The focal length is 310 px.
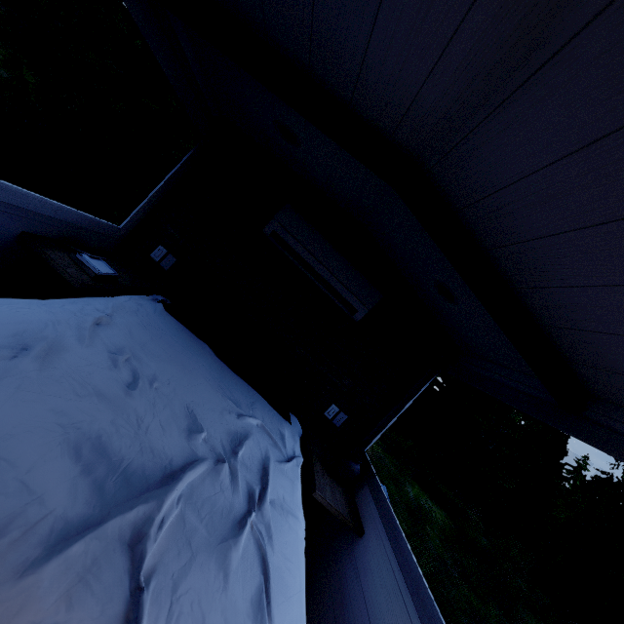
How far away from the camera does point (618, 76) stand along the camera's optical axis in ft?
2.11

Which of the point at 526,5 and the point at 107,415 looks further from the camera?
the point at 107,415

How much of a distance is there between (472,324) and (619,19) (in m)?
1.71

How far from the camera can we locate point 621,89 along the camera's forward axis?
0.65 m

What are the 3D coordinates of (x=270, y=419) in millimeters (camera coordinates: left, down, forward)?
(292, 759, 2199)

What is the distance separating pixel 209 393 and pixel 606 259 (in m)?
1.85

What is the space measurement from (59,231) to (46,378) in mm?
1489

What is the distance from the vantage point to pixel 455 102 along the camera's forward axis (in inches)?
39.4

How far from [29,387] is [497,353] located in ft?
7.80

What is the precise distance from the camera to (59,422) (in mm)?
929

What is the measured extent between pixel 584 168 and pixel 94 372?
5.67 ft

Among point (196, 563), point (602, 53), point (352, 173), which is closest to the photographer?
point (602, 53)

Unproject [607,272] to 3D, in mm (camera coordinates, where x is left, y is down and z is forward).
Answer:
(-925, -123, 975)

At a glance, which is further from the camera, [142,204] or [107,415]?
[142,204]

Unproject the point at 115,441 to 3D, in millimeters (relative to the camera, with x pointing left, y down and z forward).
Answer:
(648, 426, 1028)

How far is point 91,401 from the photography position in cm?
109

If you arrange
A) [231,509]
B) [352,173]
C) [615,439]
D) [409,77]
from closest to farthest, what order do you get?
[409,77]
[231,509]
[615,439]
[352,173]

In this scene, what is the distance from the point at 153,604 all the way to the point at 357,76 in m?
1.72

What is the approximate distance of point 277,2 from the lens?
3.63ft

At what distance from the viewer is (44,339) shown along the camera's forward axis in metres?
1.13

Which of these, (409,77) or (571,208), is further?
(409,77)

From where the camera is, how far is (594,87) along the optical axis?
0.69 m

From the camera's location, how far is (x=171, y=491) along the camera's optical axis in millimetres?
986
